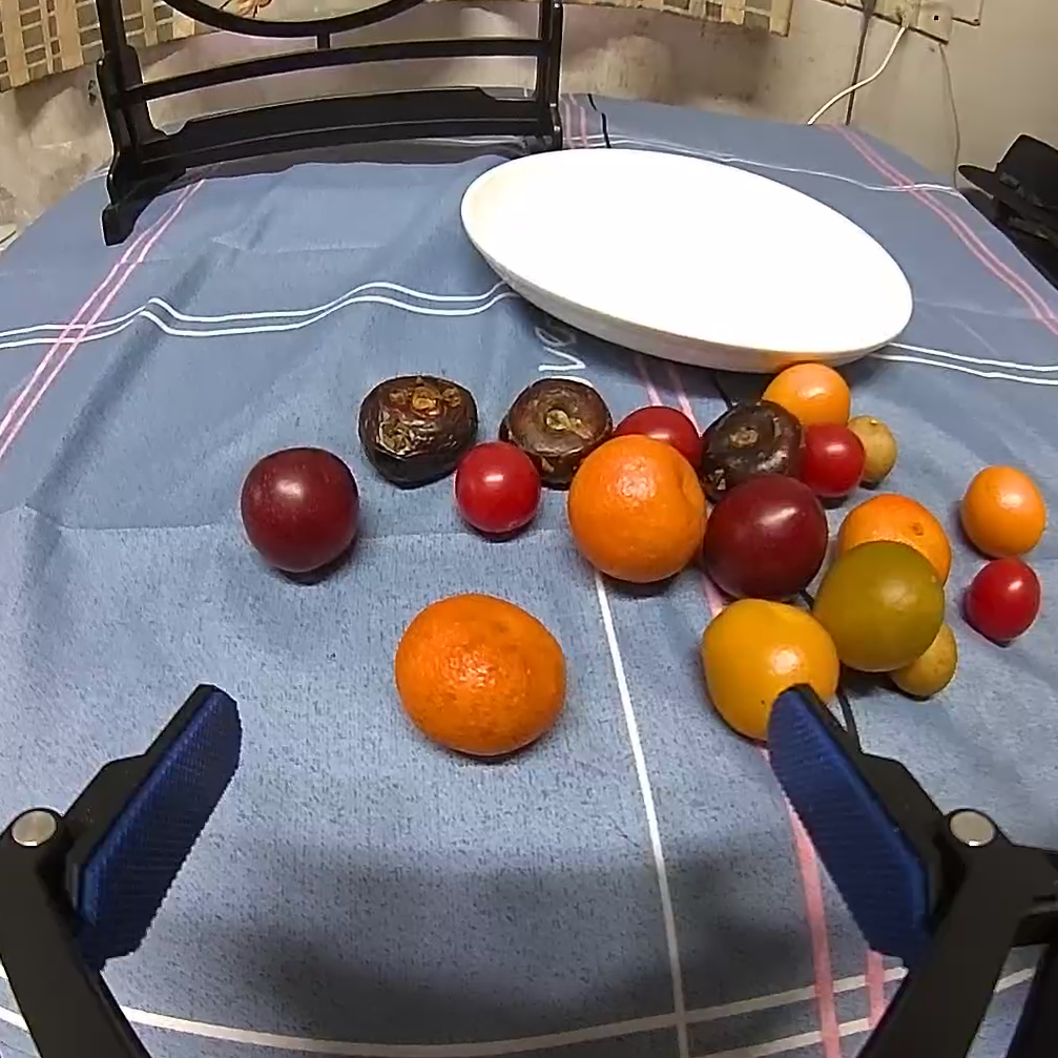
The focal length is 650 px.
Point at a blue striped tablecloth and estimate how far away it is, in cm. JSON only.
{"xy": [90, 409], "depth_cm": 25.4}
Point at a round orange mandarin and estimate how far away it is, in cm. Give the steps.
Pixel: (480, 676)
Opposite edges: (396, 652), (564, 700)
Size in the image = sqrt((564 - 396)^2 + (700 - 652)^2) = 175 px
Real size: about 4.3 cm
Depth = focal length * real size / size in the image = 650 * 4.3 / 175 = 16.0 cm
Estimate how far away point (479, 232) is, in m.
0.295
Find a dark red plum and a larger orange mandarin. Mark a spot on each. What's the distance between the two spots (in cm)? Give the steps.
Dark red plum: pixel (301, 511), depth: about 18.9 cm
Larger orange mandarin: pixel (637, 509), depth: about 18.2 cm
Gap in the image plane: about 9.9 cm
Depth gap = 18.9 - 18.2 = 0.7 cm
Straight-line distance = sqrt(gap in the image plane^2 + depth gap^2) = sqrt(9.9^2 + 0.7^2) = 9.9 cm
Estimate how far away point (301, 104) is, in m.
0.415
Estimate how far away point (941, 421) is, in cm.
26.8
